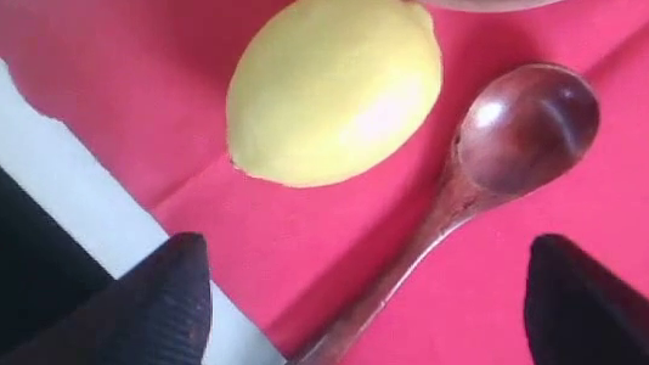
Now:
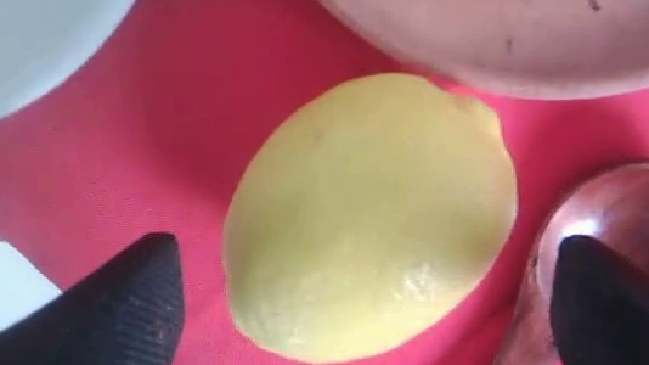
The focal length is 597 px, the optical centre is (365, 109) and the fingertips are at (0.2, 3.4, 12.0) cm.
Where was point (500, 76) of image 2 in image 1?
out of view
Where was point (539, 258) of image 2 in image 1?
[460, 138]
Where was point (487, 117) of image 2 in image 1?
[424, 17]
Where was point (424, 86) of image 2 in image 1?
out of view
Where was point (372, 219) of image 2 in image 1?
[336, 72]
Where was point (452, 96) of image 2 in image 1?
[400, 0]
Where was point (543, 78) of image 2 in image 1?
out of view
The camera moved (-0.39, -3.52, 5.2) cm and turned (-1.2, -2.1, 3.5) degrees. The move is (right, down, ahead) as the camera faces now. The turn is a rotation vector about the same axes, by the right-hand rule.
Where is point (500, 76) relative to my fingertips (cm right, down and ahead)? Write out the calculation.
In image 1: out of view, so can't triangulate
Depth by eye ≈ 14.1 cm
Right of the camera = (x - centre x) · depth / focal length = (500 - 365) · 14.1 / 597 = 3.2 cm
Down from the camera = (y - centre y) · depth / focal length = (76 - 109) · 14.1 / 597 = -0.8 cm
From the fingertips = (right, down, depth) - fingertips = (3.2, -0.8, 14.1) - (0.2, 3.4, 12.0) = (3.0, -4.2, 2.1) cm
Would the fingertips close on that exact spot? no
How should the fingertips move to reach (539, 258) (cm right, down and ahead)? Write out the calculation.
In image 1: (460, 138)
Lens distortion: small
Without the rotation = (460, 138) rotated by (1.2, 2.1, -3.5) degrees = (484, 119)
Shift in y = 119 - 258 = -139 px
Pixels from centre = 119 - 109 = 10 px
Depth = (focal length · move down - pixels from centre · move ahead) / shift = (597 · (-3.52) - 10 · 5.2) / (-139) = (-2101.44 - 52) / (-139) = -2153.44 / (-139) = 15.5 cm
Right of the camera = (x - centre x) · depth / focal length = (539 - 365) · 15.5 / 597 = 4.5 cm
Down from the camera = (y - centre y) · depth / focal length = (258 - 109) · 15.5 / 597 = 3.9 cm
From the fingertips = (right, down, depth) - fingertips = (4.5, 3.9, 15.5) - (0.2, 3.4, 12.0) = (4.3, 0.5, 3.5) cm
Would the fingertips close on that exact spot? no
